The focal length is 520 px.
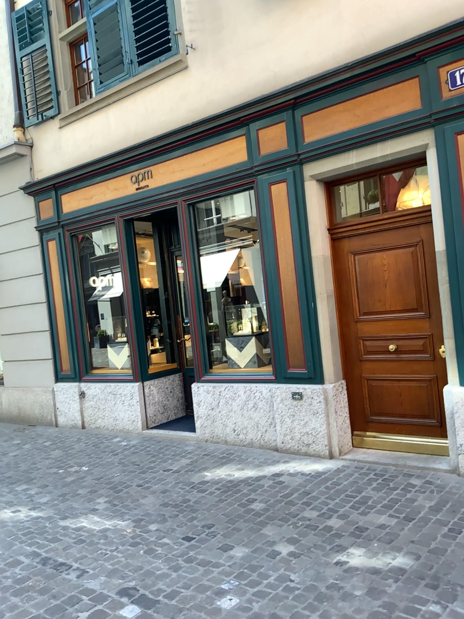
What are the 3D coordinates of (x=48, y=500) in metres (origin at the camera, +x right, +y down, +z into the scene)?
(-1.59, 1.66, 4.44)

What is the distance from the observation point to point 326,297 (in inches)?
194

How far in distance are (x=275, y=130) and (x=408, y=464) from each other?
10.8ft

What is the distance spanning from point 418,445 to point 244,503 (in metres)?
1.74

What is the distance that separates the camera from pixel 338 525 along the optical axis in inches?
138

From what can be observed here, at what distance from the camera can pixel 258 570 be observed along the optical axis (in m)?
3.03

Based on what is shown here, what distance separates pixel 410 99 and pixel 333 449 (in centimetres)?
316

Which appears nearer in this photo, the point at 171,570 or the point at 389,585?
the point at 389,585

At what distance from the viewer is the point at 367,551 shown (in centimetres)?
313

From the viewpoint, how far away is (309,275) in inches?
193

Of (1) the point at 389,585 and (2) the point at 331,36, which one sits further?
(2) the point at 331,36

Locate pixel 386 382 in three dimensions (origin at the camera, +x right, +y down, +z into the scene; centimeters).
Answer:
(145, 70, 487)

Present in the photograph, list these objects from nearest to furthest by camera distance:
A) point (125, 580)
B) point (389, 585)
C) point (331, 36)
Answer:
point (389, 585) < point (125, 580) < point (331, 36)

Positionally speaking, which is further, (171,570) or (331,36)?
(331,36)

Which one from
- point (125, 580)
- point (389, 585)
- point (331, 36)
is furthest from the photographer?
point (331, 36)

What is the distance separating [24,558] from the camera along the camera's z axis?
342 centimetres

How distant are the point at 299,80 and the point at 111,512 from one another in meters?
4.07

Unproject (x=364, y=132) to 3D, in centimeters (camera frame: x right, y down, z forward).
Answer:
(114, -151, 448)

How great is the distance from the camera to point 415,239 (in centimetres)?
460

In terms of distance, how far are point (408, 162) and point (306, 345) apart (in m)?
1.88

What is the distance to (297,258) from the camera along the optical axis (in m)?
4.97

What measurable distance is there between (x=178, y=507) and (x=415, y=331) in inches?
101

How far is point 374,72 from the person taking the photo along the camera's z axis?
4.34 metres
